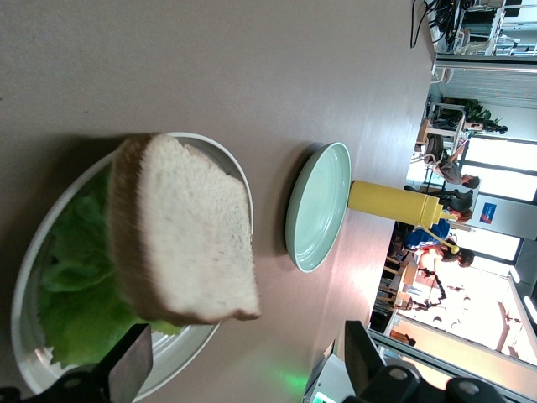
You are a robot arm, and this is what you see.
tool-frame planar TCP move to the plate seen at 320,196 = Right 0.087 meters, up 0.044 meters
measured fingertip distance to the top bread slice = 0.059 meters
